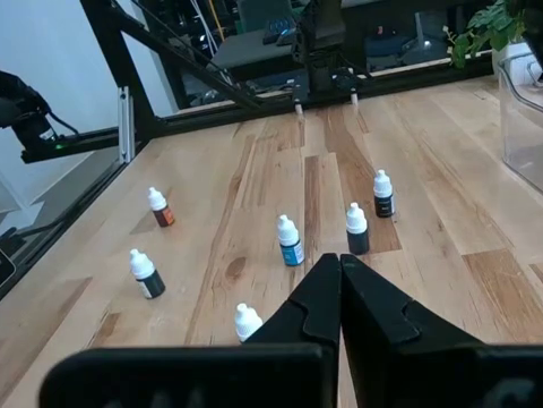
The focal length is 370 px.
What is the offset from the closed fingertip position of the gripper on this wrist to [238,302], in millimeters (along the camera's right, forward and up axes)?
(-46, 205, -63)

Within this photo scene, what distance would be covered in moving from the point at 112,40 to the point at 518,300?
71.0 cm

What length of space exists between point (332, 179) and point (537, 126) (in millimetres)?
221

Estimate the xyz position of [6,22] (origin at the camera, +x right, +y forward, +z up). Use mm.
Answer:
(-1570, 2319, 1079)

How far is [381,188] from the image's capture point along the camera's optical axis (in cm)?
34.9

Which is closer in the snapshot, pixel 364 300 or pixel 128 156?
pixel 364 300

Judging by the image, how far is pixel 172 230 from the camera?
1.447 ft

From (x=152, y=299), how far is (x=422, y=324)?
31.8 cm

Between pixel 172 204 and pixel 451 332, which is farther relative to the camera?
pixel 172 204

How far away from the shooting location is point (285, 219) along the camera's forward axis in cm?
32.2

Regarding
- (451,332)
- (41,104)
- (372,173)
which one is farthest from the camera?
(41,104)

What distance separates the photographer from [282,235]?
1.058ft

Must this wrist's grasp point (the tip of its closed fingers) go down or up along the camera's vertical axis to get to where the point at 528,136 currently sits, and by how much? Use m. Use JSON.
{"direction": "up", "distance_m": 0.085}

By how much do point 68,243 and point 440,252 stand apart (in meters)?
0.43

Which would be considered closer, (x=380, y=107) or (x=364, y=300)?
(x=364, y=300)

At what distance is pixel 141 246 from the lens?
426 millimetres

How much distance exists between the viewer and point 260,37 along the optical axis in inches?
48.47

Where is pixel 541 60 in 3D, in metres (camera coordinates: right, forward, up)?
(0.234, 0.302, 0.125)

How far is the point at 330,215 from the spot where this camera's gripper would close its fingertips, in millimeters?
286

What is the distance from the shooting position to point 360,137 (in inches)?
21.51

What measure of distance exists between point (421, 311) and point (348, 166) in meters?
0.42

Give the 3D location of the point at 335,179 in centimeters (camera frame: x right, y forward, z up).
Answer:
(8.0, 45.4, 3.0)

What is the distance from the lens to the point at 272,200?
45.0 centimetres

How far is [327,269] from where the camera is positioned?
92 mm

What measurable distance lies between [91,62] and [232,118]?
257.2 centimetres

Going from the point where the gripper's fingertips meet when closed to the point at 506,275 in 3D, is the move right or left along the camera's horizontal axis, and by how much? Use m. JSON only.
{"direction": "right", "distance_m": 0.158}

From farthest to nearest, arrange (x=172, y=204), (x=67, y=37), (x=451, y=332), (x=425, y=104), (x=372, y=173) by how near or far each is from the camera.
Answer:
1. (x=67, y=37)
2. (x=425, y=104)
3. (x=172, y=204)
4. (x=372, y=173)
5. (x=451, y=332)
